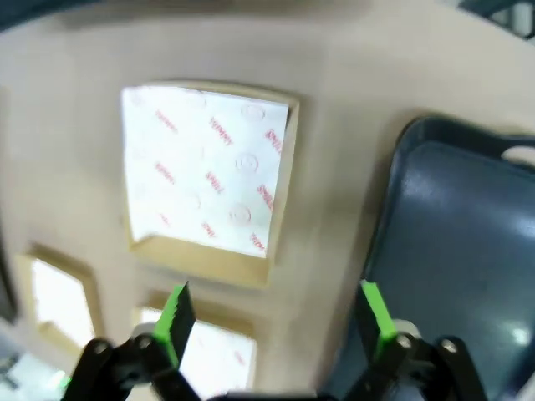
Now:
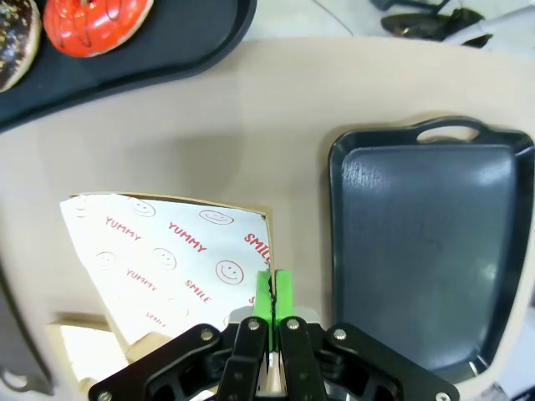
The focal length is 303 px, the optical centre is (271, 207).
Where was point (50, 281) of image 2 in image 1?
[32, 206]
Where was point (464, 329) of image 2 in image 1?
hidden
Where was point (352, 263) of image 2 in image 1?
[383, 283]
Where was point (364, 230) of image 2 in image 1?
[411, 247]
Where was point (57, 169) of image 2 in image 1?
[66, 81]
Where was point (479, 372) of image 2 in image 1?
out of view
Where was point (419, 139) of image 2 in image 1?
[503, 154]
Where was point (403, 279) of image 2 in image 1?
[434, 317]
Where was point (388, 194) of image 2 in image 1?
[451, 210]
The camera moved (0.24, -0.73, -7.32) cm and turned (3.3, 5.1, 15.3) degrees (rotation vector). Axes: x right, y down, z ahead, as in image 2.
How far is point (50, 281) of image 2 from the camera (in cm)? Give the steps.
Match in image 1: (32, 206)
Lens distortion: too large to triangulate
Estimated depth ≈ 33.6 cm
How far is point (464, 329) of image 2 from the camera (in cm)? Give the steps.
Match in image 1: hidden, so can't triangulate
Estimated depth ≈ 36.3 cm
